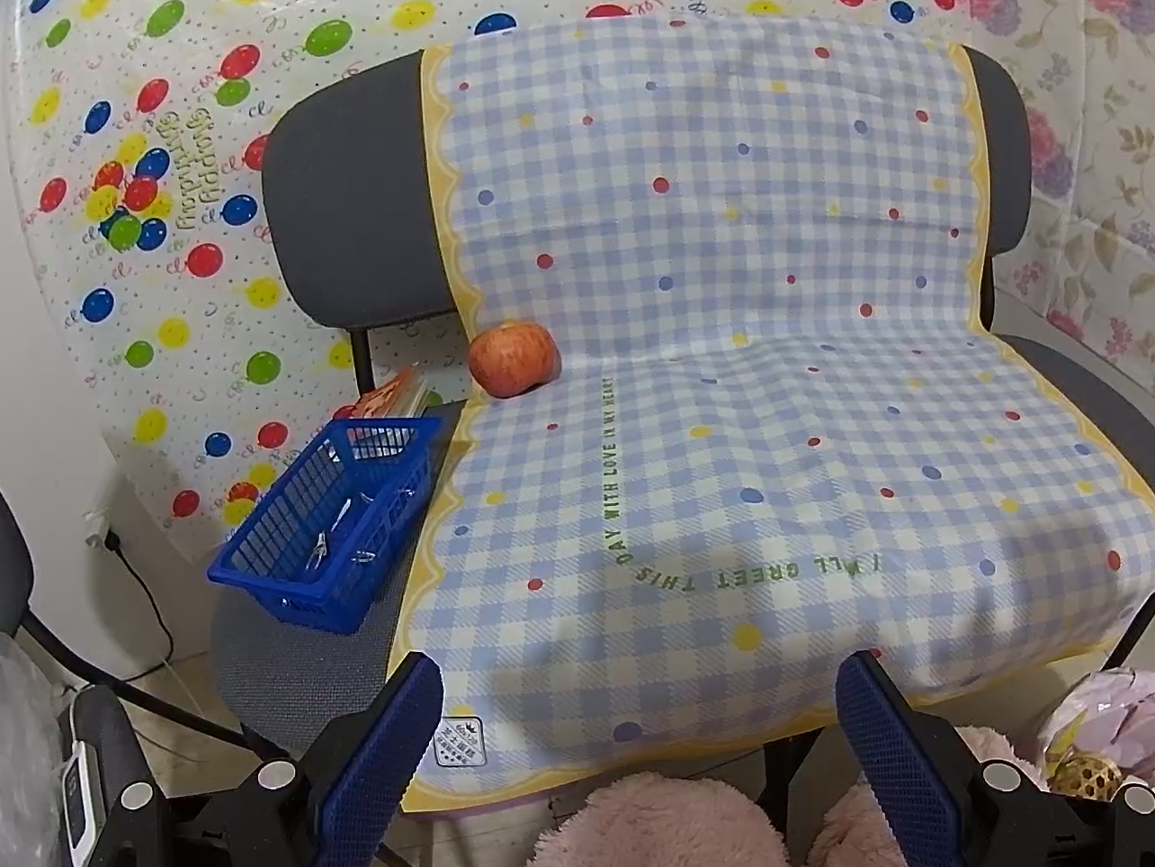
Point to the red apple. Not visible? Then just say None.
(512, 358)
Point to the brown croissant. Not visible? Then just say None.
None
